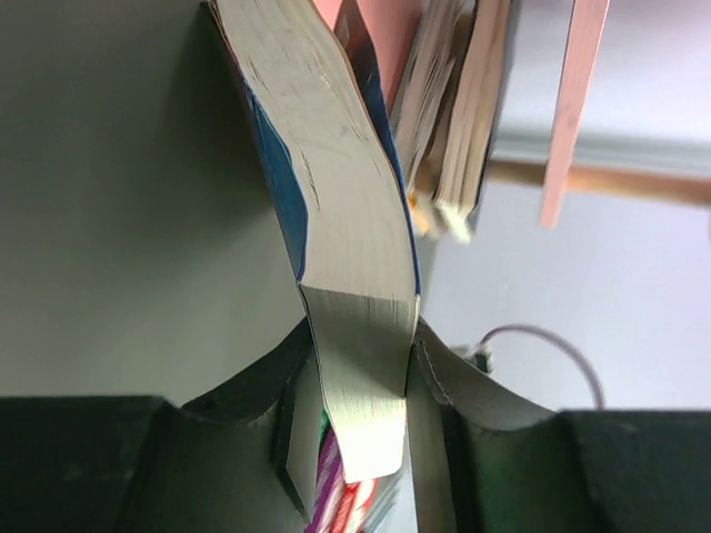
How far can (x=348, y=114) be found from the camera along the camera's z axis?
0.396ft

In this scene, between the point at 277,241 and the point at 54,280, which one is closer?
the point at 54,280

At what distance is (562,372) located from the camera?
81.4 centimetres

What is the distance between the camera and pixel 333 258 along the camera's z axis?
114 millimetres

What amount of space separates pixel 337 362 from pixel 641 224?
0.83 meters

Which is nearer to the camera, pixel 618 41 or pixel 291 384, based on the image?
pixel 291 384

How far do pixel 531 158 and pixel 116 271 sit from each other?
31.68 inches

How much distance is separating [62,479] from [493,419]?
0.116ft

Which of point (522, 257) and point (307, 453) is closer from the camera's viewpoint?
point (307, 453)

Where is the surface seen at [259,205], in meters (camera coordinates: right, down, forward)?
(-0.072, -0.044, 0.309)

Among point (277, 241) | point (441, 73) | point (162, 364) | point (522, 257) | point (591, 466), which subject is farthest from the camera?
point (522, 257)

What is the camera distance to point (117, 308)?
0.22m

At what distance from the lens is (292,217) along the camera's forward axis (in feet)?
0.42

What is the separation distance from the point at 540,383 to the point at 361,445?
78.2 centimetres

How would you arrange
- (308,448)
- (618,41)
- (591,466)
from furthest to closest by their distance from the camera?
1. (618,41)
2. (308,448)
3. (591,466)

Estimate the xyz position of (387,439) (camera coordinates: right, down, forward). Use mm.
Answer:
(9, 57, 144)

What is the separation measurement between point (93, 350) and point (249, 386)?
0.17m

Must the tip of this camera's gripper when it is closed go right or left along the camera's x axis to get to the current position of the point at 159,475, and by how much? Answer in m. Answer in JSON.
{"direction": "left", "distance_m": 0.018}

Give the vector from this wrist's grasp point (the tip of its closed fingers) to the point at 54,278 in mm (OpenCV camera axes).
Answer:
(-135, -14, 39)

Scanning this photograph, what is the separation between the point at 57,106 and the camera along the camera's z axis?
17.6 cm

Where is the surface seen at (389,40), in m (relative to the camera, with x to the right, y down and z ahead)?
(0.024, -0.192, 0.364)

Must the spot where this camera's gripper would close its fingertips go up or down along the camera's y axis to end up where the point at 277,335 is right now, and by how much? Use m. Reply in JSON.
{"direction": "down", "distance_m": 0.038}

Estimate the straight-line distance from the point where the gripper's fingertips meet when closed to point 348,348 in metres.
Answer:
0.03

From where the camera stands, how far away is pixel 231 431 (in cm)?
4.3

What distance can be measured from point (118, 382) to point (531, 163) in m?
0.46

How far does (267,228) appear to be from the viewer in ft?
1.06

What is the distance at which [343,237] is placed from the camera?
115 millimetres
